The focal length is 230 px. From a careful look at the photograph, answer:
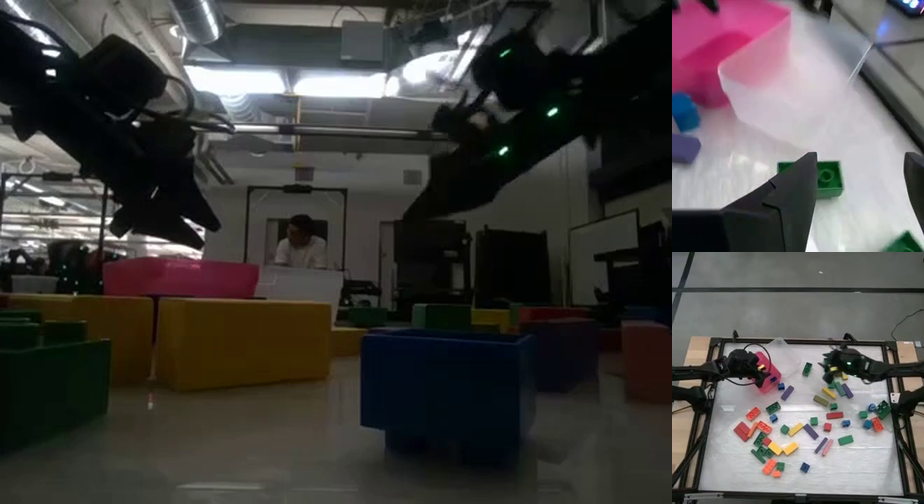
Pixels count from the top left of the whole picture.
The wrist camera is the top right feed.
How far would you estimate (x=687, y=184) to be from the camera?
0.786 feet

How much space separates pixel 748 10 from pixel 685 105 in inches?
8.43

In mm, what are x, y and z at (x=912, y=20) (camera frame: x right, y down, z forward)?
(1422, -1322, 2632)

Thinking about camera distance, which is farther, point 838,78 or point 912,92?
point 912,92

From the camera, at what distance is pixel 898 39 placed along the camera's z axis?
7.487 feet

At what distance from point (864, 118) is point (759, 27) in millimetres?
236

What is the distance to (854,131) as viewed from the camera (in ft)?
0.969

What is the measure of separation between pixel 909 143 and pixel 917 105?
5.199 ft

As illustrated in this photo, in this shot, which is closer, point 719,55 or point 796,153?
point 796,153

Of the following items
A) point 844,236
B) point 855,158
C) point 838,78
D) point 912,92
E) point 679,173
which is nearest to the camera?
point 844,236

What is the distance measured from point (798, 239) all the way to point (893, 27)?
2.858 meters

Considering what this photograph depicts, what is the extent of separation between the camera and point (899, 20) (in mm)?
2588

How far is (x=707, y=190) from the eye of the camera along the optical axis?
23.7 centimetres

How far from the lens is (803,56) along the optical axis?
386mm

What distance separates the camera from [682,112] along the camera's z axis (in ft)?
0.845

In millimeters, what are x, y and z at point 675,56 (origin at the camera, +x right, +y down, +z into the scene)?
(-170, -98, 352)

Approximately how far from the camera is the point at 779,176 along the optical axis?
80 mm
